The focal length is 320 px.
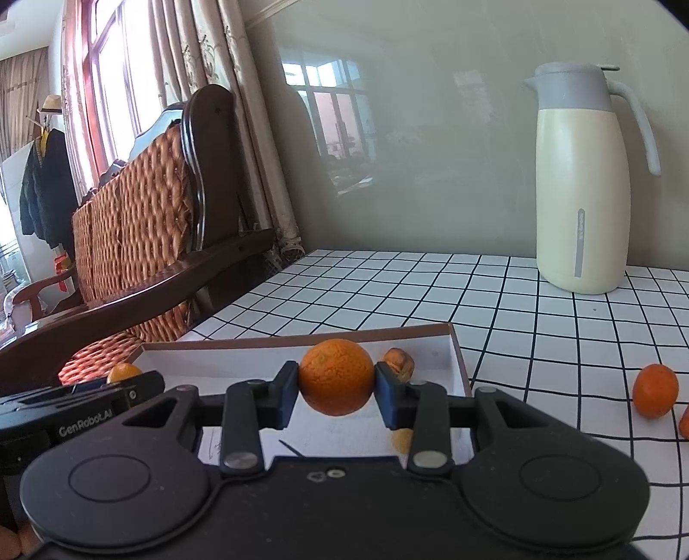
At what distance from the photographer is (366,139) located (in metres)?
0.52

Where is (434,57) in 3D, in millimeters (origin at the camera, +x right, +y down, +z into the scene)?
(152, -366, 386)

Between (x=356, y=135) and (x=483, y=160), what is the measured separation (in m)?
0.23

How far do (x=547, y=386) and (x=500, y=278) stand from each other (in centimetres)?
20.1

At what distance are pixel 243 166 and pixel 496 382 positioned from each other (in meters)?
0.61

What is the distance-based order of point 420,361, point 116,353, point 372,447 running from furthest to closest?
point 116,353
point 420,361
point 372,447

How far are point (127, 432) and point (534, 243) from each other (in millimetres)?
528

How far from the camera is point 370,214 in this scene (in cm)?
58.6

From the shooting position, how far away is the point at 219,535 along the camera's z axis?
1.44 inches

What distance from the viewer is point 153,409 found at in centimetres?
7.4

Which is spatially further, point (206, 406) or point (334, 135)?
point (334, 135)

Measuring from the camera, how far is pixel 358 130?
523 mm

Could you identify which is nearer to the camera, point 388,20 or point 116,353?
point 388,20

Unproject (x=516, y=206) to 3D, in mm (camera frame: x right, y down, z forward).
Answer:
(276, -132, 427)

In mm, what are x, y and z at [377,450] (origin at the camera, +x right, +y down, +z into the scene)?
(28, 109, 203)

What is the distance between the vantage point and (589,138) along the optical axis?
23.0cm

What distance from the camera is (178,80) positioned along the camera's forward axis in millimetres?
583

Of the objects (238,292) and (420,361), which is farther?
(238,292)

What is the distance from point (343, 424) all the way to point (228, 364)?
13.4 centimetres

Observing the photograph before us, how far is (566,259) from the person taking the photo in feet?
0.99

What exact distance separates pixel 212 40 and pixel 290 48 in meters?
0.19

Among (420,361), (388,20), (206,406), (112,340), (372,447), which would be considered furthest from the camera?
(112,340)

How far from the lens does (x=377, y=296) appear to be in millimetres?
418
